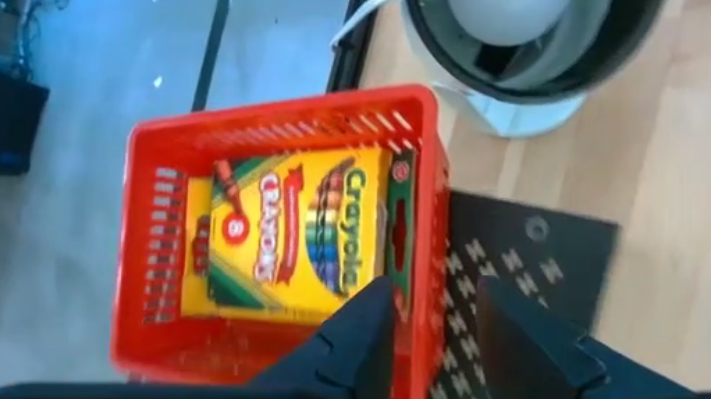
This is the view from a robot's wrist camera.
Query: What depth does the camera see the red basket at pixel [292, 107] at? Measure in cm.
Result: 17.8 cm.
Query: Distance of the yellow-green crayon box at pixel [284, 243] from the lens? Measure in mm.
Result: 208 mm.
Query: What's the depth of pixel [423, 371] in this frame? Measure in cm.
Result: 14.1 cm.
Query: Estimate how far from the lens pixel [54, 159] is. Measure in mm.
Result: 2239 mm.
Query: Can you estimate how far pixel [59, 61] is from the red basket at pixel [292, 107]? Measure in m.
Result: 2.665 m.
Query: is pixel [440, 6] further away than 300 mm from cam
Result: No.
